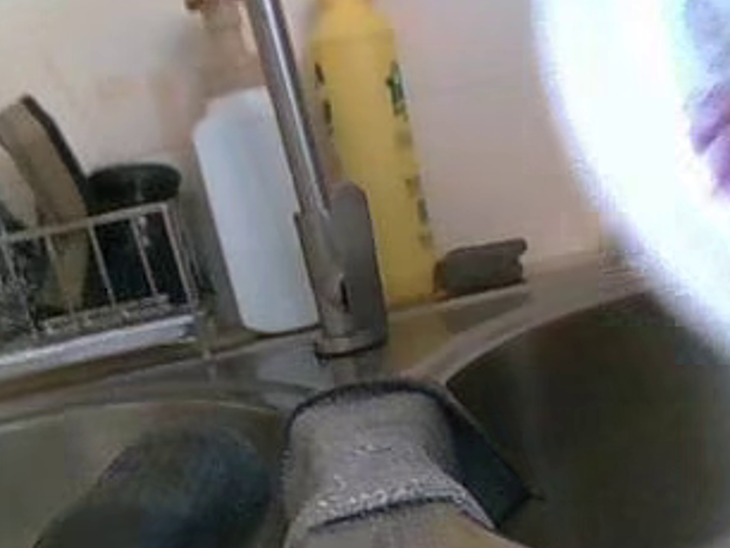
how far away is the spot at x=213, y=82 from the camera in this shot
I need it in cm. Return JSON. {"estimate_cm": 56.2}
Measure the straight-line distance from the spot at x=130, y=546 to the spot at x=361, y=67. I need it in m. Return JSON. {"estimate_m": 0.505}
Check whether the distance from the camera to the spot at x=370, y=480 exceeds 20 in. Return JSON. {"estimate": false}
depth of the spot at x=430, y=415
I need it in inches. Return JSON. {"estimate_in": 15.1}
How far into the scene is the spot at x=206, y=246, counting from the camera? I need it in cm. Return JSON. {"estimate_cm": 57.9}
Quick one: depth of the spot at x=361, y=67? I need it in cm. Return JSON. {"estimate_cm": 56.0}
